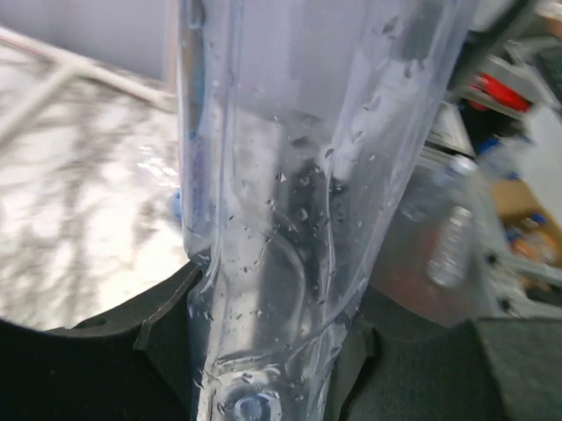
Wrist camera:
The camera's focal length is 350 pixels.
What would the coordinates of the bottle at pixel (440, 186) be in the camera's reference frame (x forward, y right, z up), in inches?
(27.3, 12.4, 2.3)

